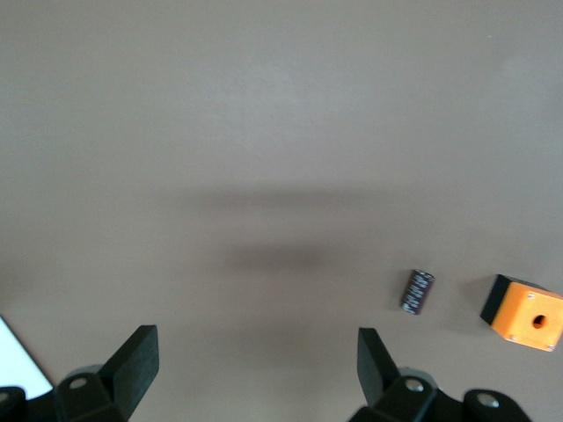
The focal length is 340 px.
<question>what is distance of the orange square box to the camera
Use centimetres.</question>
<answer>46.4 cm</answer>
<question>what is distance of the small black cylinder to the camera
Use centimetres.</question>
<answer>48.9 cm</answer>
<question>The length of the small black cylinder is what? Use centimetres.</question>
<answer>6.6 cm</answer>
